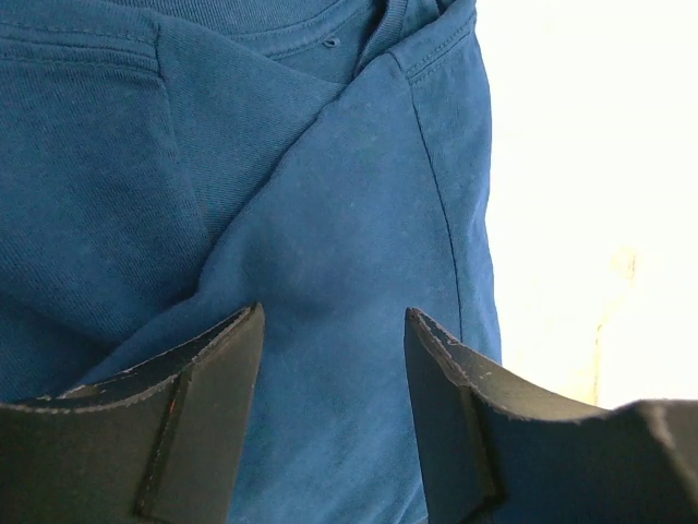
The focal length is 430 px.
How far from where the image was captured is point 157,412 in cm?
7.2

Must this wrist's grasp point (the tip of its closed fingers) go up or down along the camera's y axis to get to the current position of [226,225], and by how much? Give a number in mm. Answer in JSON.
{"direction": "up", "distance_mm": 31}

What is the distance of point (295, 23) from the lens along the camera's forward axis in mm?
148

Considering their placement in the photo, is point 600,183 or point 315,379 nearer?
point 315,379

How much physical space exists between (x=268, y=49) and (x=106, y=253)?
0.085 metres

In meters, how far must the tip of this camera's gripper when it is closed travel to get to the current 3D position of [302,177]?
0.051

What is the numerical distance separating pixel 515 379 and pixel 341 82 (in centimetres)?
13.2

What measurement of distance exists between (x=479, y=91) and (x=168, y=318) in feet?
0.603

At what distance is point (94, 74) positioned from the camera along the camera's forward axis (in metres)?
0.108

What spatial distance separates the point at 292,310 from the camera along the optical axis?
0.160 m

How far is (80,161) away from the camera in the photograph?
10.9 centimetres

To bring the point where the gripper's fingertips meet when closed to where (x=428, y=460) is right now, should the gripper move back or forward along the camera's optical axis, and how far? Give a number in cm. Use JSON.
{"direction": "back", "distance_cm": 4.4}

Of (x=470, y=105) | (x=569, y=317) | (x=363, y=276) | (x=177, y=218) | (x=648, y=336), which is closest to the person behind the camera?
(x=177, y=218)

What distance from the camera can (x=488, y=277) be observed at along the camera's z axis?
0.259 m

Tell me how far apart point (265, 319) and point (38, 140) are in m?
0.084

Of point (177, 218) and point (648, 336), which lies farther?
point (648, 336)

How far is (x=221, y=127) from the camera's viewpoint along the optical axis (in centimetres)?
13.5

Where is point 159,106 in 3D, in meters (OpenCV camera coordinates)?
(-0.053, -0.045, 0.120)

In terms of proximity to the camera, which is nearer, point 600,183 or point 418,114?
point 418,114

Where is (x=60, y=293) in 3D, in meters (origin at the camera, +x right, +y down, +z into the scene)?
(-0.072, 0.007, 0.106)

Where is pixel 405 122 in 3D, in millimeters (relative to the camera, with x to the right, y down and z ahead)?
(26, -63, 189)

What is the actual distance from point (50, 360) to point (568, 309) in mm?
412

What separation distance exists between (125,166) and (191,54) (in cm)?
3.9

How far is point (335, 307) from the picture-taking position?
0.568 ft

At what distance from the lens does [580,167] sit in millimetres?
371

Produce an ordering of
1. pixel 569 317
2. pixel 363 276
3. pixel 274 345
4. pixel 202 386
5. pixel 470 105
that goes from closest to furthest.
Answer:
pixel 202 386, pixel 274 345, pixel 363 276, pixel 470 105, pixel 569 317

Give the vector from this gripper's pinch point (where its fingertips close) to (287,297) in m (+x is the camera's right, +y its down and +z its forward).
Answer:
(-0.016, -0.006, 0.008)
